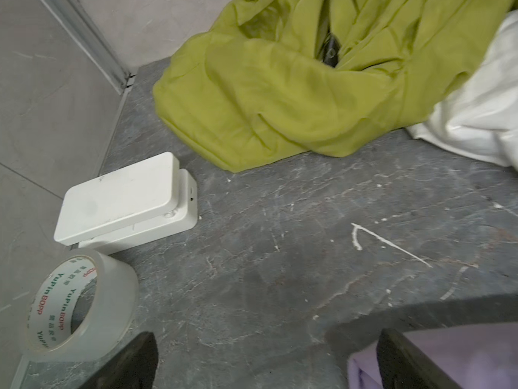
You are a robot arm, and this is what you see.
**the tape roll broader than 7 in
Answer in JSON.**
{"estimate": false}

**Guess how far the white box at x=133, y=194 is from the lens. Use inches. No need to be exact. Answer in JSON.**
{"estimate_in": 10}

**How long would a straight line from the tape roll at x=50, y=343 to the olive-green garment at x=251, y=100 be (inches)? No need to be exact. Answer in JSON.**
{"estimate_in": 12}

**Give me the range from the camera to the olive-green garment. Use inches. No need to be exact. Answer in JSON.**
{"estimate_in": 10}

